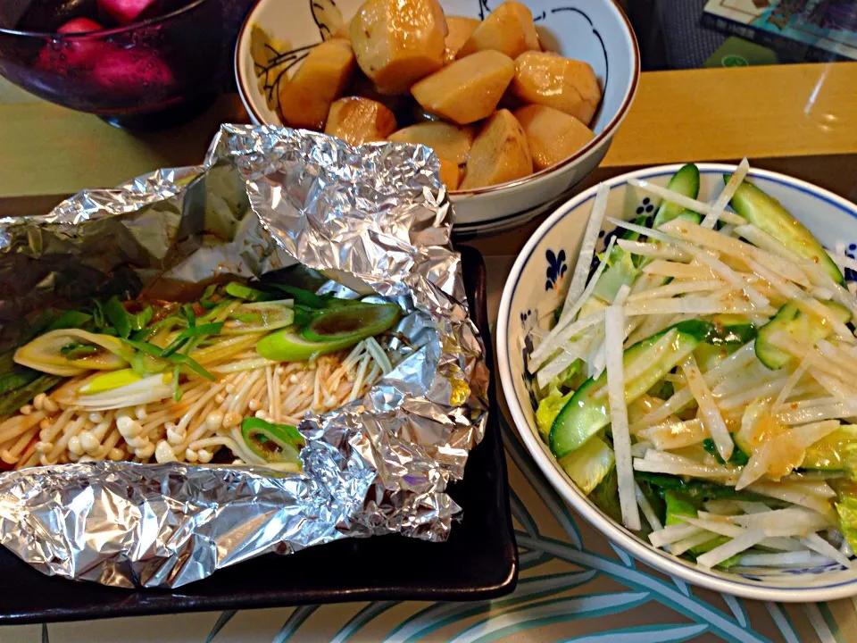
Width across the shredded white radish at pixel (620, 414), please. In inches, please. 0.2 inches
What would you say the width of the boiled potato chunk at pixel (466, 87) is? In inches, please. 1.0 inches
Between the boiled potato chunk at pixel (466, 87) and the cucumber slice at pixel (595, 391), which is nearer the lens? the cucumber slice
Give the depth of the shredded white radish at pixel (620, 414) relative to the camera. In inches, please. 11.4 inches
